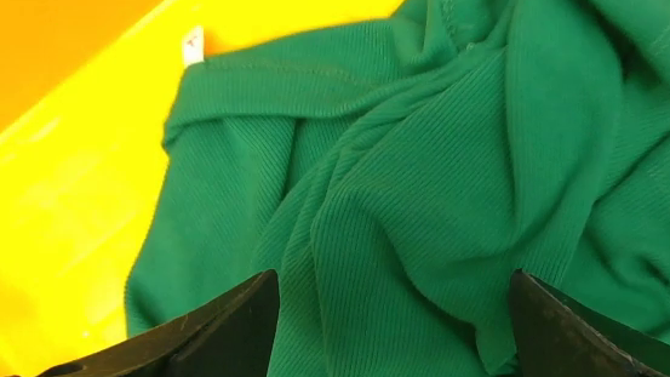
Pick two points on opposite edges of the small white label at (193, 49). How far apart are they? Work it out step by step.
True size ~ 1.4 cm
Endpoints: (193, 29), (193, 63)
Size in the image = 63 - 29 = 34 px
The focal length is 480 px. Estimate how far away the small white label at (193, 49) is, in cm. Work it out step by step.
Distance from the camera = focal length * true size / size in the image = 480 * 1.4 / 34 = 19.8 cm
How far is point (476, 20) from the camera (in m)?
0.161
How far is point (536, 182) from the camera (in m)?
0.148
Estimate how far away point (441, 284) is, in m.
0.151
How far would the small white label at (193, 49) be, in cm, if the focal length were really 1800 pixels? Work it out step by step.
Distance from the camera = focal length * true size / size in the image = 1800 * 1.4 / 34 = 74.1 cm
